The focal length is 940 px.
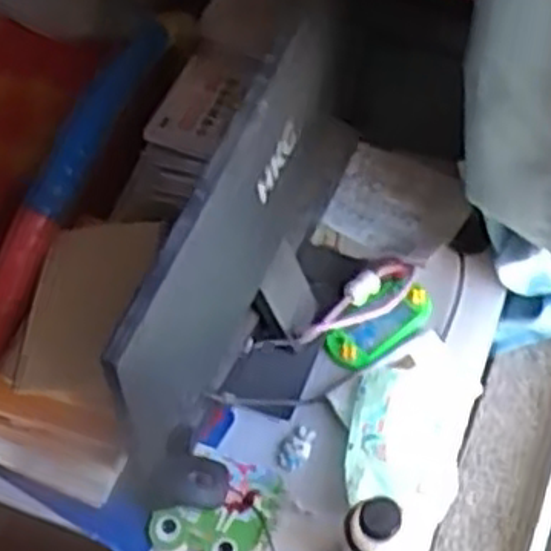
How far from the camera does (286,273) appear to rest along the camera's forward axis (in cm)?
104.3

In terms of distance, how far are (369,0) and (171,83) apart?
352mm

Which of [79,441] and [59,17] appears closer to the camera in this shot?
[79,441]

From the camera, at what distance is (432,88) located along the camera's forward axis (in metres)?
1.124

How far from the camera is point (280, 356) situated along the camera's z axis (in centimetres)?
109.5

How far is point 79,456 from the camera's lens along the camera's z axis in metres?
0.985

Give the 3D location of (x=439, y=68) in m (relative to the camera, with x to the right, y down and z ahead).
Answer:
(0.189, -0.238, 1.089)

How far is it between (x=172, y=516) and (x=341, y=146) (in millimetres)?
533

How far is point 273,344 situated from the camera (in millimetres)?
1093

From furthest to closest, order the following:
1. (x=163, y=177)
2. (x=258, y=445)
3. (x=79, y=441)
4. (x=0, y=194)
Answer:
(x=0, y=194) > (x=163, y=177) > (x=258, y=445) > (x=79, y=441)

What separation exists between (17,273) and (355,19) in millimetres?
486

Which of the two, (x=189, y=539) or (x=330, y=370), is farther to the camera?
(x=330, y=370)

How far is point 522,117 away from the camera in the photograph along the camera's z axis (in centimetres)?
72.2

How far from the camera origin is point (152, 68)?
133.1cm

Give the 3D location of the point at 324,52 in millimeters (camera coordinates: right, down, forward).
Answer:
(61, -278, 1185)

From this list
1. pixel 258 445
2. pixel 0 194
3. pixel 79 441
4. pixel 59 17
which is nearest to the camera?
pixel 79 441

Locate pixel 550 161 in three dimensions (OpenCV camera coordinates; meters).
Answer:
(0.214, -0.088, 0.737)

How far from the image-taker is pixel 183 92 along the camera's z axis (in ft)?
4.288

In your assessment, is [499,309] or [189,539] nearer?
[189,539]

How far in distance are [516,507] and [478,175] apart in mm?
412

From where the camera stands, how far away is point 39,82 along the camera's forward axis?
5.490 feet

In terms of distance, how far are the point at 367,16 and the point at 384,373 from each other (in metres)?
0.408

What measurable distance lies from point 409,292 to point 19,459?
496mm
